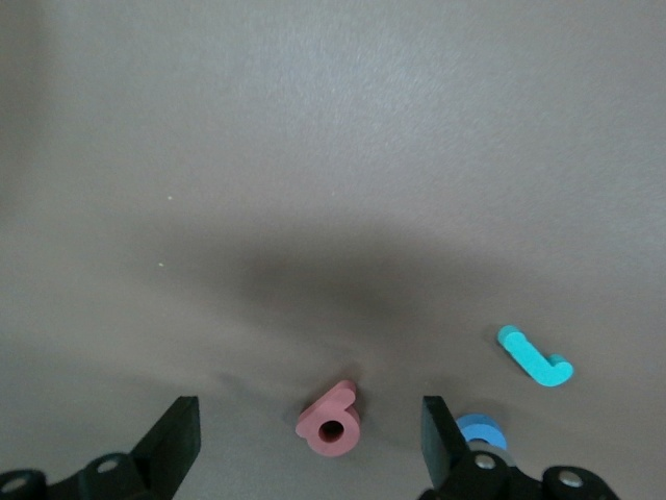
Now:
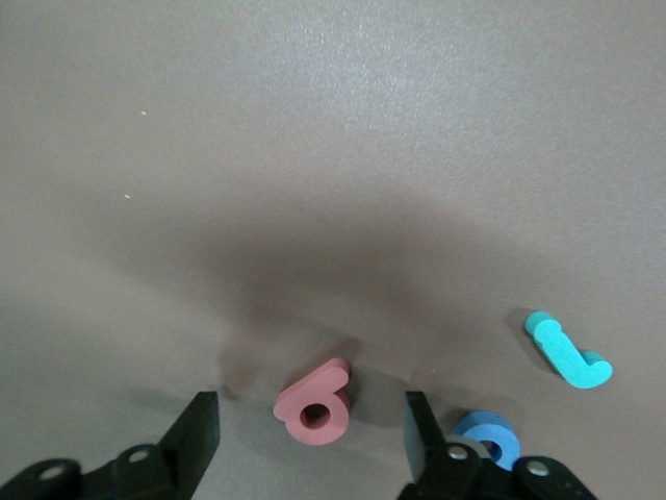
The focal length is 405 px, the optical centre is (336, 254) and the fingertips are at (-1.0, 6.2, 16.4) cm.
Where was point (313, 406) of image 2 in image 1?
[329, 423]
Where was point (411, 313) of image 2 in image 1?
[403, 334]
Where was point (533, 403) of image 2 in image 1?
[512, 403]
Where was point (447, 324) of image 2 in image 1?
[435, 341]
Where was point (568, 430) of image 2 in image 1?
[544, 423]
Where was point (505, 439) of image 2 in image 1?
[492, 435]
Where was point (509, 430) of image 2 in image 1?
[495, 428]
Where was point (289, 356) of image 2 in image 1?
[305, 382]
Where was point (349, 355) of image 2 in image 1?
[354, 377]
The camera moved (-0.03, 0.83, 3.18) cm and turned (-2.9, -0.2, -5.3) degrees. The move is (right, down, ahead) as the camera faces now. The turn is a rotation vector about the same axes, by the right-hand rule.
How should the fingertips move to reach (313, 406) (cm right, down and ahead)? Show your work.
In image 1: (329, 423)
Lens distortion: small
With the camera's turn undone = (329, 423) rotated by (2.9, 0.2, 5.3) degrees = (316, 398)
Parallax in y = 398 − 406 = -8 px, too small to triangulate
Estimated depth ≈ 15.5 cm
Right of the camera = (x − centre x) × depth ÷ focal length = (313 − 336) × 15.5 ÷ 405 = -0.9 cm
Down from the camera = (y − centre y) × depth ÷ focal length = (406 − 254) × 15.5 ÷ 405 = 5.8 cm
From the fingertips = (right, down, depth) − fingertips = (-0.9, 5.8, 15.5) − (-1.0, 6.2, 16.4) = (0.1, -0.4, -0.9) cm
Would closing now pinch that exact spot? yes
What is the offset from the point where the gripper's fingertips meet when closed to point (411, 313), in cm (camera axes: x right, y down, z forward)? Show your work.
In image 1: (403, 334)
Lens distortion: small
With the camera's turn undone = (403, 334) rotated by (2.9, 0.2, 5.3) degrees = (397, 319)
Parallax in x = 397 − 411 = -14 px
Pixels from centre = 397 − 336 = 61 px
Depth = (focal length × move right − pixels from centre × move ahead) ÷ parallax = (405 × (-0.03) − 61 × 3.18) ÷ (-14) = (-12.15 − 193.98) ÷ (-14) = -206.13 ÷ (-14) = 14.7 cm
Right of the camera = (x − centre x) × depth ÷ focal length = (411 − 336) × 14.7 ÷ 405 = 2.7 cm
Down from the camera = (y − centre y) × depth ÷ focal length = (313 − 254) × 14.7 ÷ 405 = 2.1 cm
From the fingertips = (right, down, depth) − fingertips = (2.7, 2.1, 14.7) − (-1.0, 6.2, 16.4) = (3.7, -4.1, -1.7) cm
Would closing now pinch that exact spot? no
